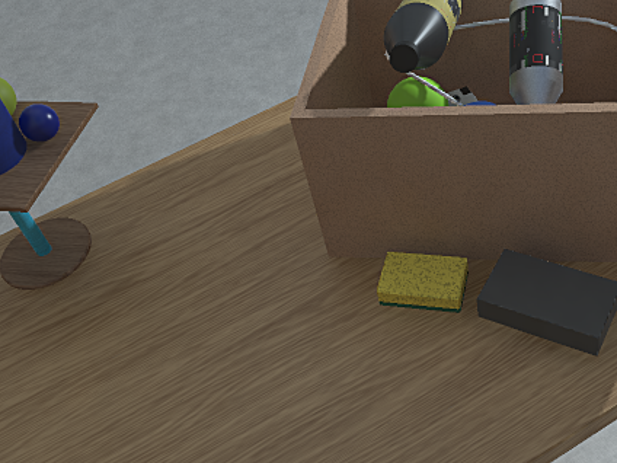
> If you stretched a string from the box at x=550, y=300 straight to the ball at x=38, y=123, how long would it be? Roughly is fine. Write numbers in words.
fifty-nine centimetres
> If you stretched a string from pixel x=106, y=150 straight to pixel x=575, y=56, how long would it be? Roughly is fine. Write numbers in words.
one hundred seventy-seven centimetres
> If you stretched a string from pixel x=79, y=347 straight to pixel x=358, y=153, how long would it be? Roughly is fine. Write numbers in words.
forty-one centimetres
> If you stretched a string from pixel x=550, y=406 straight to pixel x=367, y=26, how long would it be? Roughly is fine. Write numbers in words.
fifty-five centimetres
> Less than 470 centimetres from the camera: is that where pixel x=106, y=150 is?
yes
